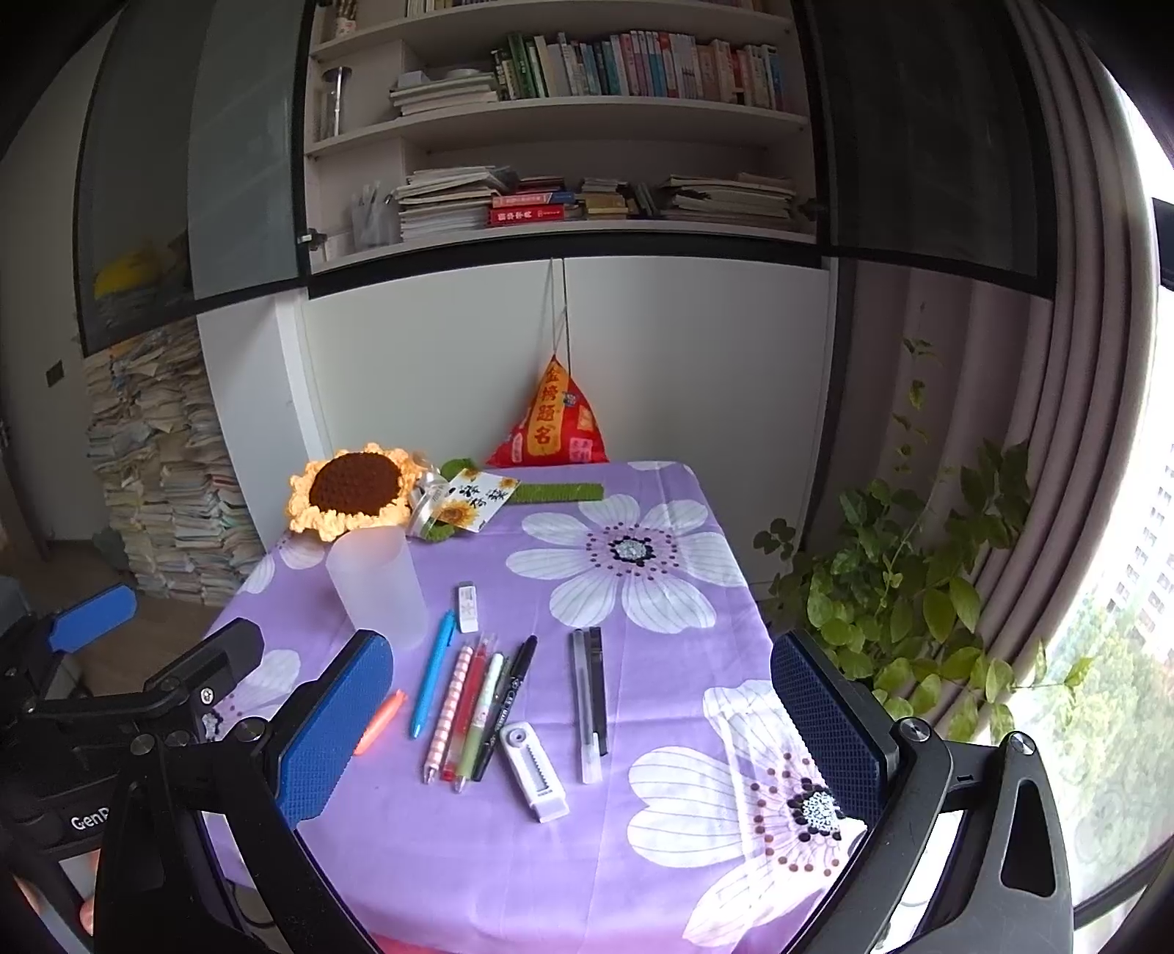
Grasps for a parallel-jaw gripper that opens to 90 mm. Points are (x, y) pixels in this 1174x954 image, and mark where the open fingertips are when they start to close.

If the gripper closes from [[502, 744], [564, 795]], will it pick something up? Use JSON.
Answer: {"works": false, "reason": "too_narrow"}

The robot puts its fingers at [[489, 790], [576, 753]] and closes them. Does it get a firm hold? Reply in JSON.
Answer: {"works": true}

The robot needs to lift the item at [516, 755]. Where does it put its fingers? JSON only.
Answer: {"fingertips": [[502, 782], [564, 758]]}

